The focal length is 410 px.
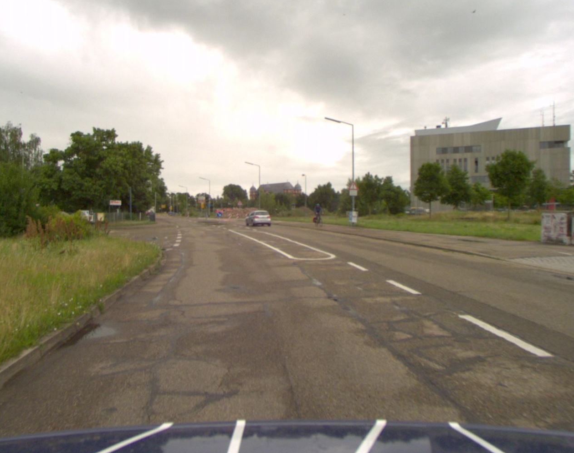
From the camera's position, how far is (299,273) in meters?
11.2

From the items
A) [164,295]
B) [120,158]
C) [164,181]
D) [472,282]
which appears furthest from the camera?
[164,181]

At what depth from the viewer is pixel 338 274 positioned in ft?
36.4

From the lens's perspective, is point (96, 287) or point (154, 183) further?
point (154, 183)

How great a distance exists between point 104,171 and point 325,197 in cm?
4371

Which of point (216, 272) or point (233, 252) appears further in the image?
point (233, 252)

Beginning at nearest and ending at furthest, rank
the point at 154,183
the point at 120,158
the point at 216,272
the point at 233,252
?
the point at 216,272 → the point at 233,252 → the point at 120,158 → the point at 154,183

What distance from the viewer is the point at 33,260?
9586 millimetres

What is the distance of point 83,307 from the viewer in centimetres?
619

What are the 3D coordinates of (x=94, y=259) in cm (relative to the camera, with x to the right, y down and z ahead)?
(-528, 91, 1077)

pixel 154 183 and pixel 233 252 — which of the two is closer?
pixel 233 252

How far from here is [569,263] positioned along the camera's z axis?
40.2 feet

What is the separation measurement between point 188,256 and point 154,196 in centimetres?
4400

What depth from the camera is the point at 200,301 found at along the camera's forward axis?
7.59 m

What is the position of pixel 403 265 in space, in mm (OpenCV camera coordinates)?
(3296, 1125, 12551)

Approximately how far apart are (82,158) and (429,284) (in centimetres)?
3814

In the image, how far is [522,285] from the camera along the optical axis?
9.39m

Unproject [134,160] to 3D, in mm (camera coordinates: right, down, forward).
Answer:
(-18429, -7875, 47492)

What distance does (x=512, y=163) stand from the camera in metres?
38.5

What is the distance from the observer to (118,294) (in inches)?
296

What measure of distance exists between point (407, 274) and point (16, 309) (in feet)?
28.1

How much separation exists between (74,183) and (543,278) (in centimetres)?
3580

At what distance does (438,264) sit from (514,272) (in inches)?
81.7
